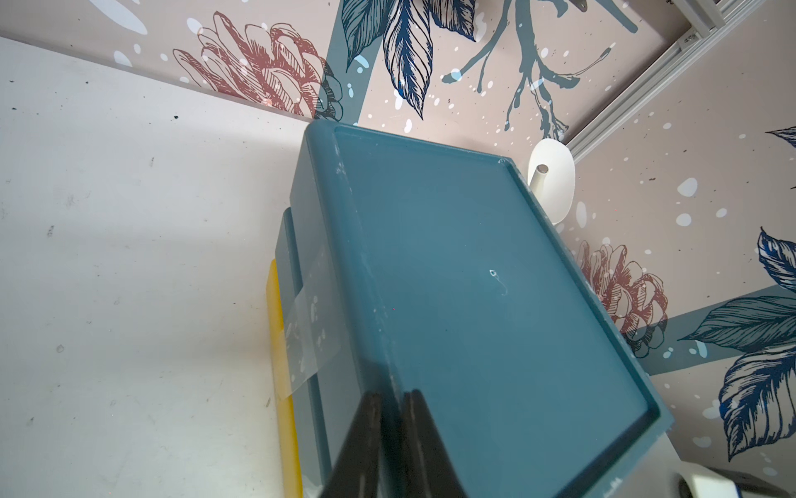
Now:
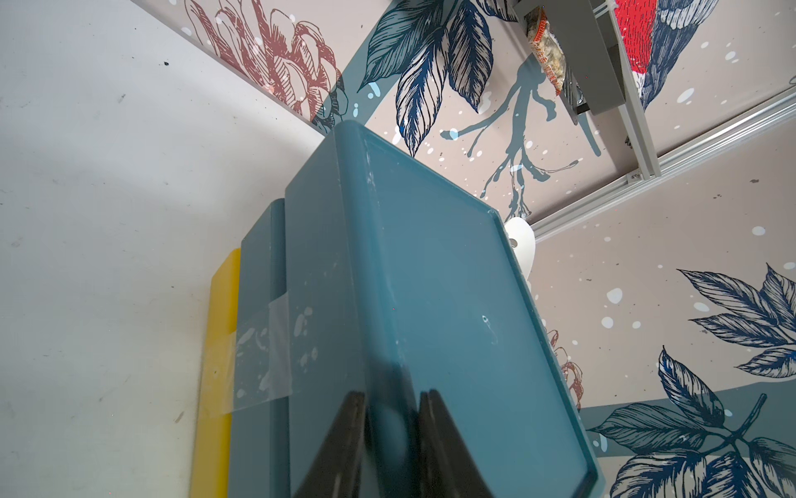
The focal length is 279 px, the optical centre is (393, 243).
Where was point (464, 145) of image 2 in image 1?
[470, 81]
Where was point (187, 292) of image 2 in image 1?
[247, 304]
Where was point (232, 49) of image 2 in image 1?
[225, 79]
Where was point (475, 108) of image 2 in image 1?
[471, 38]
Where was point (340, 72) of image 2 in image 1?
[324, 59]
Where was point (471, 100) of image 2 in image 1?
[464, 31]
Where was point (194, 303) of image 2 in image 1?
[255, 312]
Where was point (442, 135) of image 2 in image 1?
[444, 80]
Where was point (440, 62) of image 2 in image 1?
[419, 4]
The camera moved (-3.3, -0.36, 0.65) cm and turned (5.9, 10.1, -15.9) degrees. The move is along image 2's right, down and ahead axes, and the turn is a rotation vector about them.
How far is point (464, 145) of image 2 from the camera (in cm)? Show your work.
Match in image 1: (470, 81)
Lens distortion: small, but non-square pixels can throw off triangulation
Depth by eye: about 61.4 cm
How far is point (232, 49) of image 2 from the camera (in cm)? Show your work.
Match in image 1: (225, 79)
Lens distortion: small, but non-square pixels can throw off triangulation
Depth by eye: about 43.5 cm
